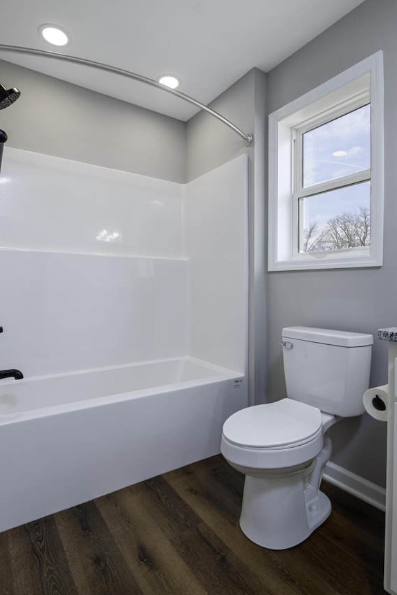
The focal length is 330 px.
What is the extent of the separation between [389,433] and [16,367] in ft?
6.55

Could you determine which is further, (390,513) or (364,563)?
(364,563)

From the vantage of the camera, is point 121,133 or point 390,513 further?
point 121,133

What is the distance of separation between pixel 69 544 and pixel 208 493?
2.18 feet

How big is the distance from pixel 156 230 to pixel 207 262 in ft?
1.65

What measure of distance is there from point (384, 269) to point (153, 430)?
1.43m

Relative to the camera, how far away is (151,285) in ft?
8.51

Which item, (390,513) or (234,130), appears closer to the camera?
(390,513)

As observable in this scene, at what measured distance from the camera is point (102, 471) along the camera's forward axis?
5.49ft

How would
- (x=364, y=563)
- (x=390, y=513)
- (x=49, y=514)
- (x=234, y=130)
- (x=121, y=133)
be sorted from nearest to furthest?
(x=390, y=513)
(x=364, y=563)
(x=49, y=514)
(x=234, y=130)
(x=121, y=133)

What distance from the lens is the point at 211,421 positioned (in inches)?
80.4

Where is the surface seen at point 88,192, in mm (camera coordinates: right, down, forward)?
(-787, -756, 2336)

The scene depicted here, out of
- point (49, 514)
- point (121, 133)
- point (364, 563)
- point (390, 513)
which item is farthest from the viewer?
point (121, 133)

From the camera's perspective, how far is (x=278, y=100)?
6.76ft

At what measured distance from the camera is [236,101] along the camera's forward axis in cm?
224

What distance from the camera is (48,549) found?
52.8 inches

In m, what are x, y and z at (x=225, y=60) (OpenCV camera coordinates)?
(0.17, -1.48, 2.00)

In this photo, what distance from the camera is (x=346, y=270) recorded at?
170cm

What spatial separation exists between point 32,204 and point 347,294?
1.99 meters

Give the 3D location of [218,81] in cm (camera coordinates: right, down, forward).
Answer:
(14, -149, 223)

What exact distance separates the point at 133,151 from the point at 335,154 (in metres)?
1.49

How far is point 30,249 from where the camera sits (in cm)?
211

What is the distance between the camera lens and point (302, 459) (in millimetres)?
1290
